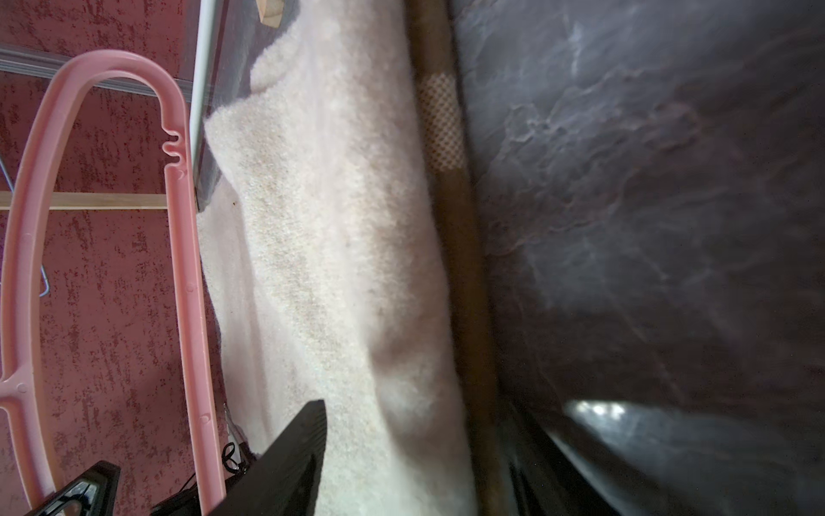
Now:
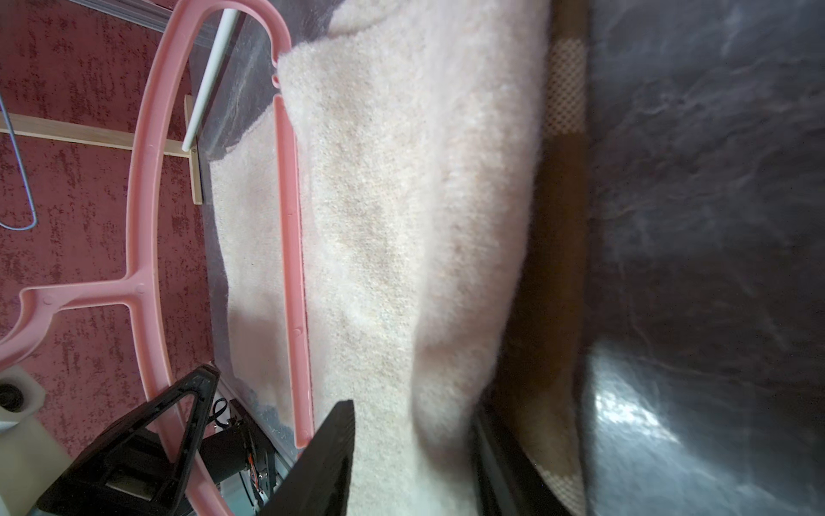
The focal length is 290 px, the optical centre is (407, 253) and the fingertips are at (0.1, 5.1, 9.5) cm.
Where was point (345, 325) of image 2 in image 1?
[294, 376]
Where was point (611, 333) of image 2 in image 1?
[523, 379]
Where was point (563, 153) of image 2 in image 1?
[446, 192]
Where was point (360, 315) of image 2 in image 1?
[301, 368]
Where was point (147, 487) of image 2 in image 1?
out of view
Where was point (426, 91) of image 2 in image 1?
[319, 144]
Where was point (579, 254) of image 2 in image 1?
[476, 296]
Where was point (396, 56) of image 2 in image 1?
[297, 108]
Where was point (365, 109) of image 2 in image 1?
[281, 162]
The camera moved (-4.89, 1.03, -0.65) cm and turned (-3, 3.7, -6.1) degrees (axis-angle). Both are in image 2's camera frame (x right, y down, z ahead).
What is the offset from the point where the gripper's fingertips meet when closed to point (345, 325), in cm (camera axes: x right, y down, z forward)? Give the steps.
Match in image 1: (294, 376)
Lens distortion: small
With the camera's turn undone = (294, 376) rotated by (3, -3.7, 6.1) degrees = (262, 348)
Parallax in x = 262 − 345 = -83 px
Pixels from centre = 262 − 407 = -145 px
Depth = (focal length × move right − pixels from centre × move ahead) / parallax = (290 × (-4.89) − (-145) × (-0.65)) / (-83) = (-1418.1 − 94.25) / (-83) = -1512.35 / (-83) = 18.2 cm
Right of the camera ≈ -3.9 cm
Down from the camera ≈ 4.2 cm
Offset = (right, down, depth) − fingertips = (-3.9, 4.2, 18.2) − (0.1, 5.1, 9.5) = (-4.0, -0.9, 8.7) cm
Is that point where the fingertips would close? no
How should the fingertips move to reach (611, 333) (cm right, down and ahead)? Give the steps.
Match in image 1: (523, 379)
Lens distortion: small
With the camera's turn undone = (523, 379) rotated by (3, -3.7, 6.1) degrees = (487, 369)
Parallax in x = 487 − 611 = -124 px
Pixels from centre = 487 − 407 = 80 px
Depth = (focal length × move right − pixels from centre × move ahead) / parallax = (290 × (-4.89) − 80 × (-0.65)) / (-124) = (-1418.1 − (-52)) / (-124) = -1366.1 / (-124) = 11.0 cm
Right of the camera = (x − centre x) × depth / focal length = (611 − 407) × 11.0 / 290 = 7.7 cm
Down from the camera = (y − centre y) × depth / focal length = (333 − 253) × 11.0 / 290 = 3.0 cm
Offset = (right, down, depth) − fingertips = (7.7, 3.0, 11.0) − (0.1, 5.1, 9.5) = (7.6, -2.1, 1.5) cm
Is that point where the fingertips would close? no
